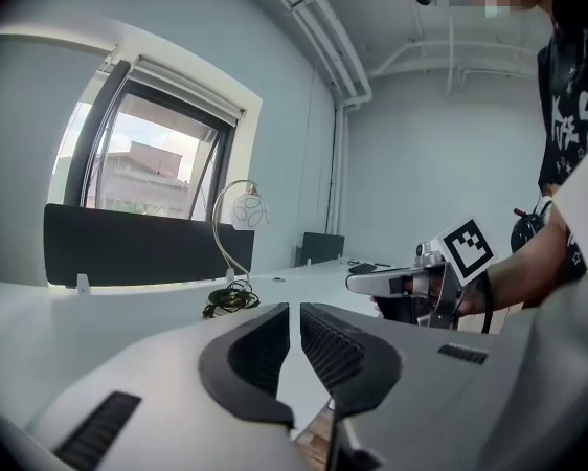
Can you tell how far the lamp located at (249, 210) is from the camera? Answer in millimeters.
about 448 millimeters
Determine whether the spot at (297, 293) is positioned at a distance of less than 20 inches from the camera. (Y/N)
N
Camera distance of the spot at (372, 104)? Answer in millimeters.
about 1554 millimeters
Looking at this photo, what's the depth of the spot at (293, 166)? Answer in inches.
about 44.9 inches
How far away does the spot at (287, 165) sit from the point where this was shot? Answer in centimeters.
about 107.8 centimeters
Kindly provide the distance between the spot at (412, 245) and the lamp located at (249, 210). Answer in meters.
about 1.749 meters
